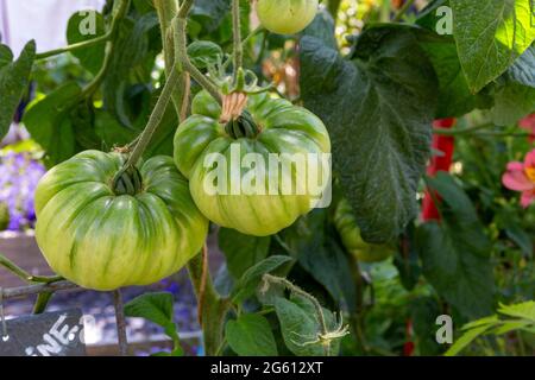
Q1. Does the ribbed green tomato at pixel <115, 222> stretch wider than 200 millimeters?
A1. No

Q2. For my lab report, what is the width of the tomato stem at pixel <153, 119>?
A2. That'd be about 6 millimeters.

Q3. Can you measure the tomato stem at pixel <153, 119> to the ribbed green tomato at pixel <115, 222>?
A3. Approximately 64 millimeters.

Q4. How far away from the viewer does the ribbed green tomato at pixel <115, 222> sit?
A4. Looks like 595 millimeters.

